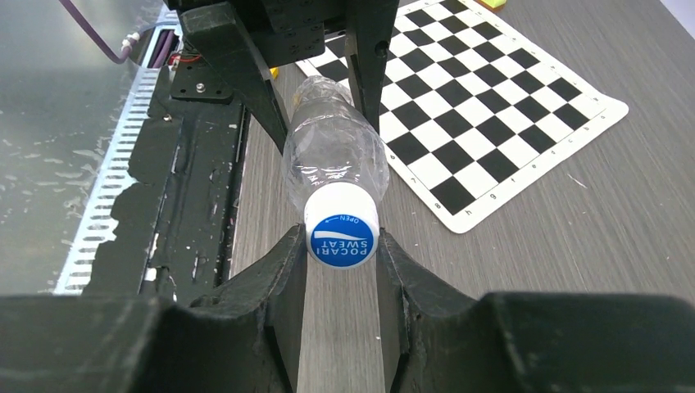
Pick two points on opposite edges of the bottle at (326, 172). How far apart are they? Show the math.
Physical size: about 5.4 cm
Edge pixels: (282, 164), (388, 183)
Size in the image = sqrt((388 - 282)^2 + (183 - 164)^2) = 108 px
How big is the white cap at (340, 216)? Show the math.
Physical size: about 3.5 cm
Edge pixels: (337, 183), (346, 267)
Size in the image = sqrt((346 - 337)^2 + (267 - 183)^2) = 84 px
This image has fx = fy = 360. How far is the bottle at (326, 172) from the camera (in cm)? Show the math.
Distance from the camera = focal length * physical size / size in the image = 360 * 5.4 / 108 = 18.0 cm
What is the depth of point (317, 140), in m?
0.177
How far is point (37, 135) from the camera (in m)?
0.363
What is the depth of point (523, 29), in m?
0.552
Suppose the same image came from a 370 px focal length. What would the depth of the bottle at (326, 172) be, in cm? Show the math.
Distance from the camera = focal length * physical size / size in the image = 370 * 5.4 / 108 = 18.5 cm
